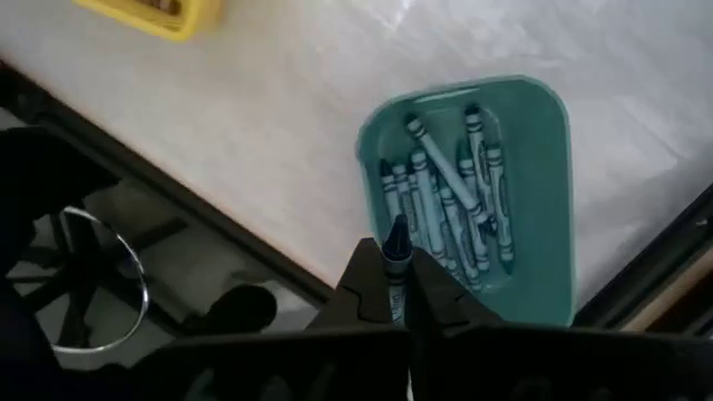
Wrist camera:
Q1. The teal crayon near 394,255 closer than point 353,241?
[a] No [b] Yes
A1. [b]

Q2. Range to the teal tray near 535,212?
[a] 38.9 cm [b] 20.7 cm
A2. [b]

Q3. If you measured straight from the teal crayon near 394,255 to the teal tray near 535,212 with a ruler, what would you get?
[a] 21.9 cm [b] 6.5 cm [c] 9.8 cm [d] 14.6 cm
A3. [d]

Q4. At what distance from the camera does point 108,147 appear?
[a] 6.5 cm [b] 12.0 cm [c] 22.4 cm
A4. [c]

